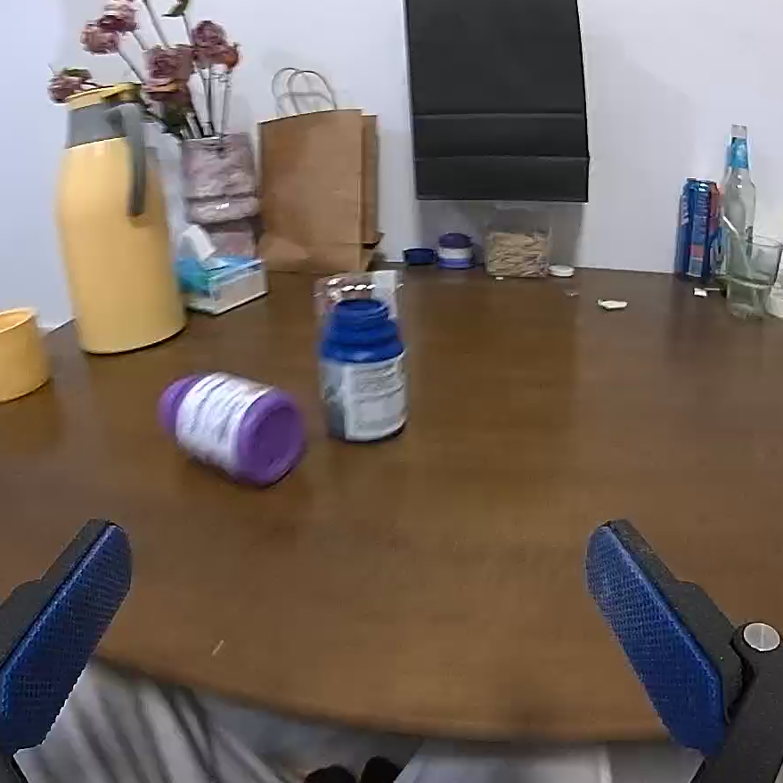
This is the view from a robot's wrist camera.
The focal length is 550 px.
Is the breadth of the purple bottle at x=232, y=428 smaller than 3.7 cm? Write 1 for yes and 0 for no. 0
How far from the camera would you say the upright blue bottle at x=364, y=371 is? 37.3 cm.
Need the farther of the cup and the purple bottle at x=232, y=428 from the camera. The cup.
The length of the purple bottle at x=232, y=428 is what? 10.6 cm.
